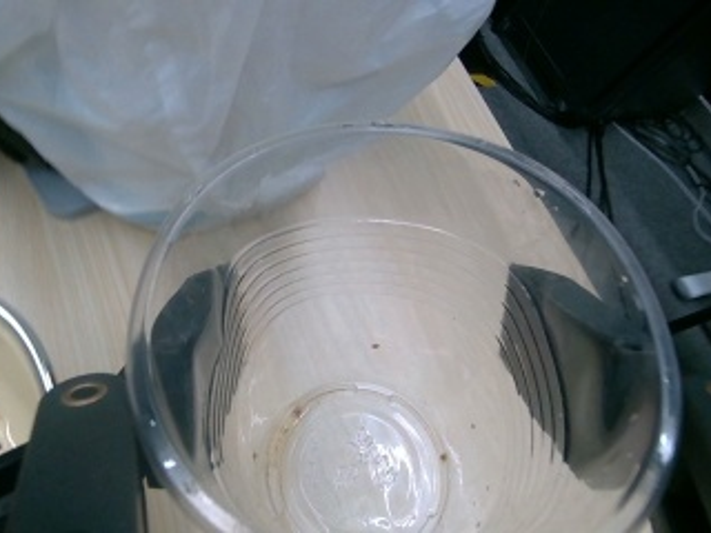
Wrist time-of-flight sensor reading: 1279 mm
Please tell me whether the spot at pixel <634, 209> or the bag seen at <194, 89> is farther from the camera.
the spot at pixel <634, 209>

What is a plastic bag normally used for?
It is normally used for holding or carrying things.

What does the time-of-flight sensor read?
The time-of-flight sensor reads 1279 mm.

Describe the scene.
A clear, ridged container is seen from above, with dark gripper parts around it and a few small specks inside. It is over a light wood-look surface with a whitish plastic bag behind it. Dark equipment and cables are visible on the floor at the upper right.

